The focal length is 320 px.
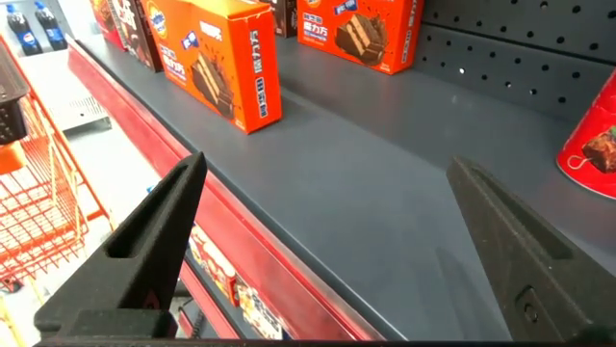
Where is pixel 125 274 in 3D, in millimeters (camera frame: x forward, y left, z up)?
(70, 41, -23)

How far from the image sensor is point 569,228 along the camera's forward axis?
0.624 feet

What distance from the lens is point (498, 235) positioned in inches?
3.61

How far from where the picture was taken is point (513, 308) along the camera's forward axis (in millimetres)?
85

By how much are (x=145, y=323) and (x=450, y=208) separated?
0.187m

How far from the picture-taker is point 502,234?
9.0 centimetres

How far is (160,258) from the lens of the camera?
0.083 meters

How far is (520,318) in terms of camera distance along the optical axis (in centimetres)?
8.3

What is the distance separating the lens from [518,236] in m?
0.083

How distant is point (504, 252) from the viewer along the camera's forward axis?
0.089 metres

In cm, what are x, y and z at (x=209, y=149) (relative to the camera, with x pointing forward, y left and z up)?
(25.0, 7.7, 1.8)

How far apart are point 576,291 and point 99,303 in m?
0.101

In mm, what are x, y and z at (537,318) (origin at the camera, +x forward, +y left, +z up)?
(76, -56, -36)

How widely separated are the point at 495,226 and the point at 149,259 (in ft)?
0.316

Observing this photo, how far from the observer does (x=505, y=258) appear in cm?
8.8
